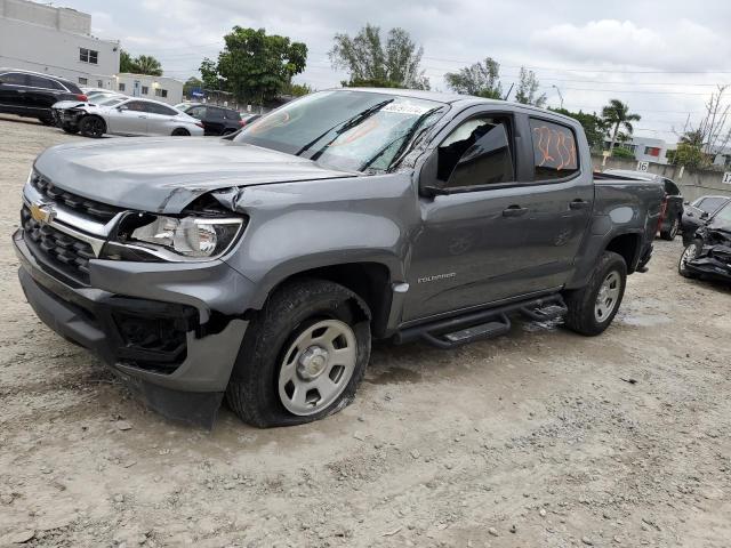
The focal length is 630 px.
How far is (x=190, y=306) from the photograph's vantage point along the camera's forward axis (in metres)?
2.70

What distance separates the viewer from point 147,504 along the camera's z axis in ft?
8.61

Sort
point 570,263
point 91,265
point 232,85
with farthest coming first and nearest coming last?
point 232,85 → point 570,263 → point 91,265

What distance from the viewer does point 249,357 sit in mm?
2980

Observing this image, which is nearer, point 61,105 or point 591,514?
point 591,514

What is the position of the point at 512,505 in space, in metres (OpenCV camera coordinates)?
(0.70, 1.11, 3.03)

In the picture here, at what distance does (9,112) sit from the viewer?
65.2ft

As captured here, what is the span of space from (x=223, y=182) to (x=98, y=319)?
818mm

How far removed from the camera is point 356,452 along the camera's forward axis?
10.7ft

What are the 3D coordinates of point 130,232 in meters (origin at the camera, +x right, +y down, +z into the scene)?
(-1.03, -0.18, 2.77)

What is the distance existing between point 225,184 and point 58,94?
20095 millimetres

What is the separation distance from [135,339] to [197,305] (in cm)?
38

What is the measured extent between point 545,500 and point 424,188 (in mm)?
1749

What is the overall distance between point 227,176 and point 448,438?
188 cm

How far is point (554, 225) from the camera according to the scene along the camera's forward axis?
4.71 metres

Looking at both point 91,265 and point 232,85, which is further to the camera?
point 232,85

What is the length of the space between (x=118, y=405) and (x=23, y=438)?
48 centimetres

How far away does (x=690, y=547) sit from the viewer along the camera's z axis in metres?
2.92

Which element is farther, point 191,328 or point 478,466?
point 478,466

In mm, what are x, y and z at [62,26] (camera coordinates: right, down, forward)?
(-25353, -20674, 52781)

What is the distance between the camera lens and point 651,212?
19.7ft

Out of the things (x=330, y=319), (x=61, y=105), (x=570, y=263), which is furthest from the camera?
(x=61, y=105)

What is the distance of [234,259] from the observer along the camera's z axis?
2.74 m
